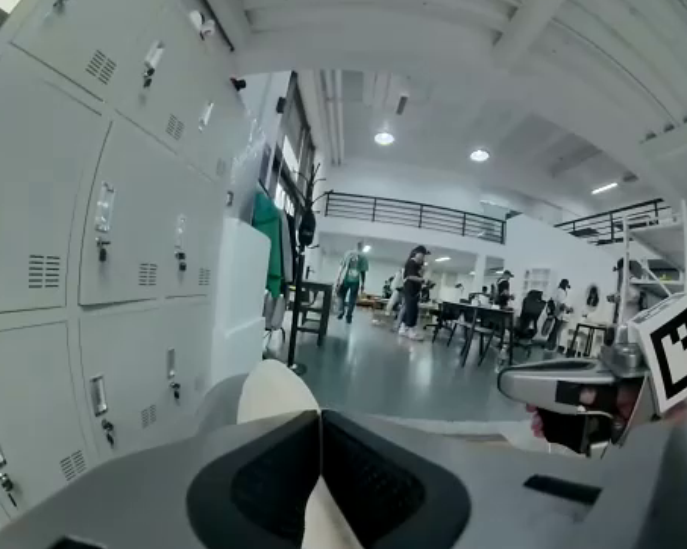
How far into the scene is the spot at x=185, y=200, counting from the camera?
2.1 ft.
Which one is more distant from the lens: the spot at x=243, y=372 or the spot at x=501, y=316?
Farther: the spot at x=501, y=316
Compute the depth of the spot at x=287, y=257 in camera coordinates.
Depth: 6.6 ft.
Find the distance between the spot at x=287, y=257 and the spot at x=335, y=354.
About 4.0 ft, straight-line.
distance camera the spot at x=332, y=88
13.6 ft from the camera.
Report the depth value at the spot at x=335, y=354.
It's 8.0 ft away.
Estimate the true distance between the spot at x=501, y=316 and the spot at x=243, y=372.
About 9.8 ft apart.
How far is the spot at x=250, y=270 from me, looking through this camera?
Looks like 3.7 ft.
